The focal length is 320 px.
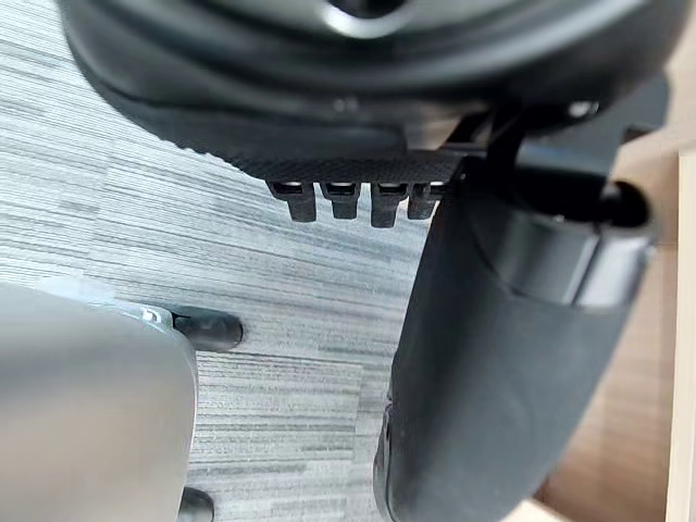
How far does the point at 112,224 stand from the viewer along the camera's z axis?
1.682ft

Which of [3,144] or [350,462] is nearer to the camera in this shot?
[3,144]

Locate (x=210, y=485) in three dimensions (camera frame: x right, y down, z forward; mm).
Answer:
(-257, 353, 547)

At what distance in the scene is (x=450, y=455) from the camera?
0.061 meters

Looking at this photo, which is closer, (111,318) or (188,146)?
(188,146)

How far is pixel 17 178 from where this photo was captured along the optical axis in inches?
18.35

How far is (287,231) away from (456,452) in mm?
598

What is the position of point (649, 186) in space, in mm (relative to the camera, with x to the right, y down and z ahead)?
(347, -108, 394)

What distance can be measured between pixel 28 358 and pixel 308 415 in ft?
1.862

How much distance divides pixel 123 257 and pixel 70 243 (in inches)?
2.78

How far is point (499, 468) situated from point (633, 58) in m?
0.069

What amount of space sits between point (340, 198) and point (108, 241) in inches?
21.61

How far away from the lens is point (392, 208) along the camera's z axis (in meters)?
0.127

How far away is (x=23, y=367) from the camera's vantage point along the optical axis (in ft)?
0.334

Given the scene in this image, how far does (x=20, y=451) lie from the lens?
0.093m

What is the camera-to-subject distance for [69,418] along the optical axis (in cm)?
11.1

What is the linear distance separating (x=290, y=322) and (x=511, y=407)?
58.5 cm

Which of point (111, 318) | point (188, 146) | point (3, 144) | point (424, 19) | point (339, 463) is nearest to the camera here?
point (424, 19)

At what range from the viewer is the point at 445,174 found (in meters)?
0.073

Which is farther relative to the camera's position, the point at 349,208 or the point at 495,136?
the point at 349,208

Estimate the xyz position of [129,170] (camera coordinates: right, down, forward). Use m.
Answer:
(-0.376, -0.170, 0.526)

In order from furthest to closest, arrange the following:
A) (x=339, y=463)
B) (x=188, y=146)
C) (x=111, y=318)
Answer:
(x=339, y=463), (x=111, y=318), (x=188, y=146)

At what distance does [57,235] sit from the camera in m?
0.483
